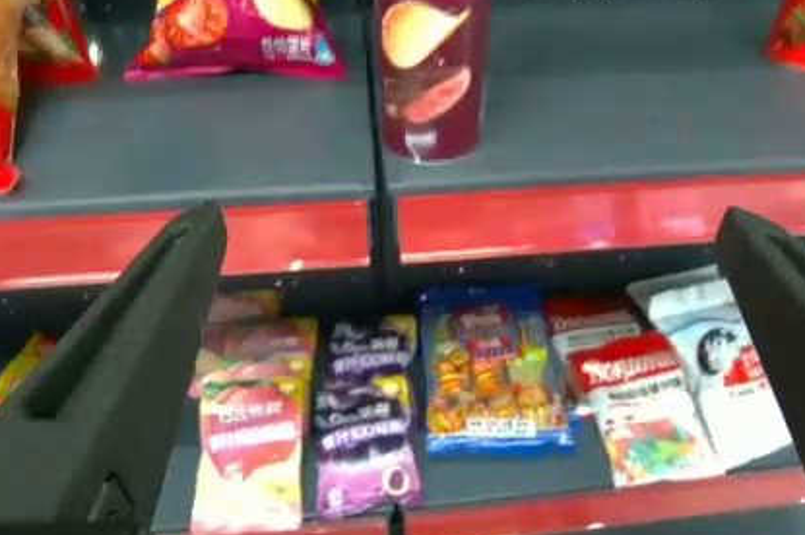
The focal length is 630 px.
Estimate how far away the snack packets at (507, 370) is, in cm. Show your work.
Actual size: about 16.1 cm
Opposite edges: (425, 374), (558, 368)
Apparent size = sqrt((558 - 425)^2 + (374 - 368)^2) = 133 px
Depth = focal length * actual size / apparent size = 630 * 16.1 / 133 = 76.3 cm
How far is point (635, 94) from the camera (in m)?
0.463
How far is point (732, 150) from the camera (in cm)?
40.0
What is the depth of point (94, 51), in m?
0.511
